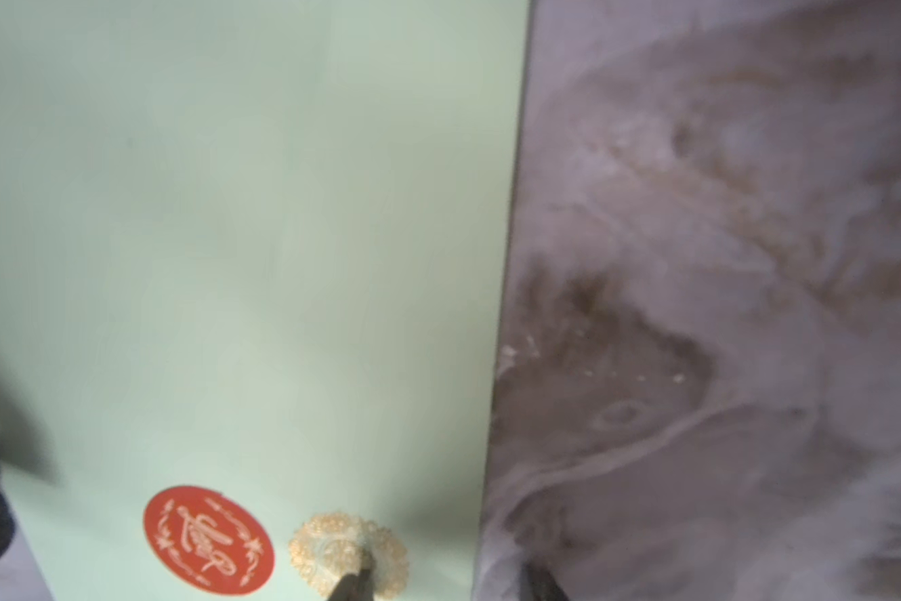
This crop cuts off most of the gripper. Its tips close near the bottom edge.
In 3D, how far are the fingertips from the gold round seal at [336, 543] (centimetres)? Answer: Approximately 2.6 cm.
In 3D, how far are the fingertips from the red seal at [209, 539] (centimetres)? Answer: Approximately 5.4 cm.
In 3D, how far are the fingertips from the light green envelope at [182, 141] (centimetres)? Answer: Approximately 9.1 cm.
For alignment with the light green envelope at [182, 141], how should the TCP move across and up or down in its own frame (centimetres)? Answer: 3.9 cm to the left; 8.2 cm up.
